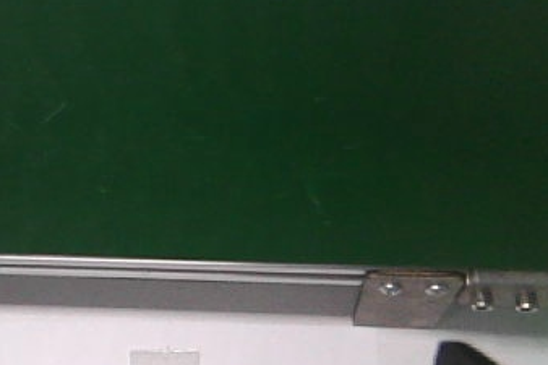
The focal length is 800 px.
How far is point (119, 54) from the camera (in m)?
0.32
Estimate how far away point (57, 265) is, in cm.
29.7
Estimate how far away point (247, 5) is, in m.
0.33
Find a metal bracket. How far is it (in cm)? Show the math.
Location: (396, 299)
Edge pixels: (359, 299), (454, 299)
Apparent size = 454 - 359 = 95 px
Actual size ≈ 3.4 cm
Distance = focal length * actual size / apparent size = 800 * 3.4 / 95 = 28.6 cm
